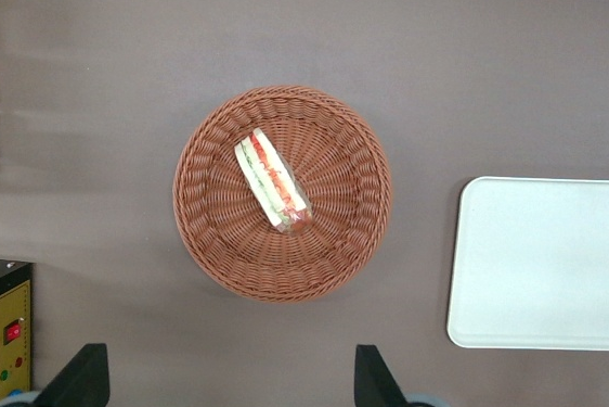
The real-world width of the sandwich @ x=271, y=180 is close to 2.1 in.
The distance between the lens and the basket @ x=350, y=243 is 23.6 in.
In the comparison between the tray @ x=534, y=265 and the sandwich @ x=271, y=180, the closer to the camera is the sandwich.
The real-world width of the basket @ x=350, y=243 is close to 11.6 in.
